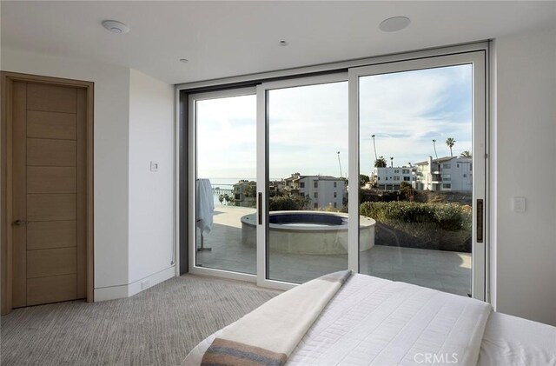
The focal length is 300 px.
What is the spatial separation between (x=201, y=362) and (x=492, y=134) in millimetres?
2806

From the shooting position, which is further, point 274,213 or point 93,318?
point 274,213

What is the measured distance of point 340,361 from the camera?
3.78 ft

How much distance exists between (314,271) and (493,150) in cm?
208

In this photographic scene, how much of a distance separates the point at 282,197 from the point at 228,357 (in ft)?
7.92

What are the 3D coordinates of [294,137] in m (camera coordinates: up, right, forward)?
(0.51, 0.19, 3.46)

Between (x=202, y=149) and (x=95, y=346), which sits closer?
(x=95, y=346)

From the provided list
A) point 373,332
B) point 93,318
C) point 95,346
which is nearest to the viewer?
point 373,332

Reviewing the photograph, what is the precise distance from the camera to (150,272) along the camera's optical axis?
358cm

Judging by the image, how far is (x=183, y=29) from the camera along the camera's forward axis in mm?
2387

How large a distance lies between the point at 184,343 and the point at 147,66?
2689 mm

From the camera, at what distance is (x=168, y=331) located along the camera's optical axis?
8.40 ft

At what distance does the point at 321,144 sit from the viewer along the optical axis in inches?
132

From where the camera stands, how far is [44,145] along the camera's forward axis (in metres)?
3.03

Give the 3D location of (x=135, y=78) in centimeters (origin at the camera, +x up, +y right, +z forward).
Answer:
(114, -156, 335)

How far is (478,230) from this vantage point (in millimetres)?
2717

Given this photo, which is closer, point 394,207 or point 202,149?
point 394,207

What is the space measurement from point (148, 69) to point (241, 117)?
3.80 ft

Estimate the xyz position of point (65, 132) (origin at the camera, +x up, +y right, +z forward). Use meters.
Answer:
(0.51, -2.17, 3.11)

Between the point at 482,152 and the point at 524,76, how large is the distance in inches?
25.6

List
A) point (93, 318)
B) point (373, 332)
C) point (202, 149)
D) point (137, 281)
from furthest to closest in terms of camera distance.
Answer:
point (202, 149)
point (137, 281)
point (93, 318)
point (373, 332)

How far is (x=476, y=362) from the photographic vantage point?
1197 mm

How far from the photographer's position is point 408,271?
3.02m
